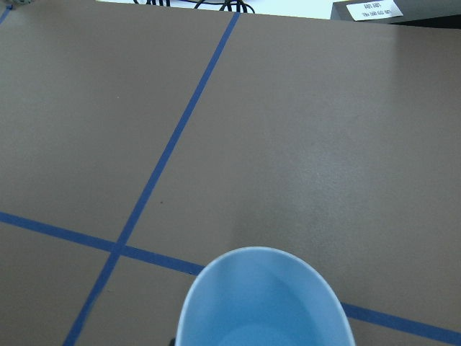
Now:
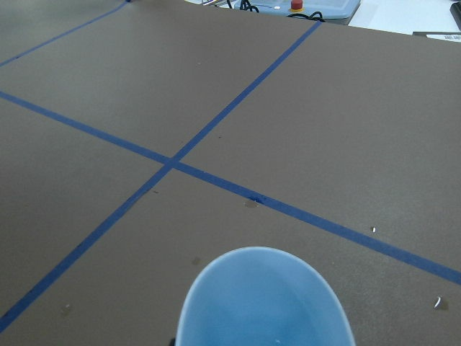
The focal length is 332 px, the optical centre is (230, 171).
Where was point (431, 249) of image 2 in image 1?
[382, 300]
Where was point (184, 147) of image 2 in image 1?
[127, 223]
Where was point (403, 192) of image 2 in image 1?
[350, 236]
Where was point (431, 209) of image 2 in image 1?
[376, 252]
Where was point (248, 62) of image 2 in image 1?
[171, 86]
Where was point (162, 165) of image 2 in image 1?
[108, 254]
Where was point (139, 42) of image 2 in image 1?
[39, 73]
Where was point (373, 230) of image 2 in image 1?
hidden
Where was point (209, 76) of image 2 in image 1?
[133, 113]
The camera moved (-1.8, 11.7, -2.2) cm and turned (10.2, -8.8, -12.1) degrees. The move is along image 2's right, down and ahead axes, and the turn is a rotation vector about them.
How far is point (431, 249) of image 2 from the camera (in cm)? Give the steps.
In image 1: (382, 300)
Lens distortion: small
Corrected for the turn = (382, 300) rotated by (-10.2, 8.8, 12.1) degrees = (425, 432)
Disparity in y = 432 - 249 = 183 px
Pixels from centre = 432 - 171 = 261 px
Depth = (focal length * move down - pixels from centre * move ahead) / disparity = (332 * 11.7 - 261 * (-2.2)) / 183 = (3884.4 - (-574.2)) / 183 = 4458.6 / 183 = 24.4 cm
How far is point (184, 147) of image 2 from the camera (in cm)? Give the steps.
In image 1: (127, 223)
Lens distortion: small
Corrected for the turn = (127, 223) rotated by (-10.2, 8.8, 12.1) degrees = (163, 264)
Disparity in y = 264 - 147 = 117 px
Pixels from centre = 264 - 171 = 93 px
Depth = (focal length * move down - pixels from centre * move ahead) / disparity = (332 * 11.7 - 93 * (-2.2)) / 117 = (3884.4 - (-204.6)) / 117 = 4089 / 117 = 34.9 cm
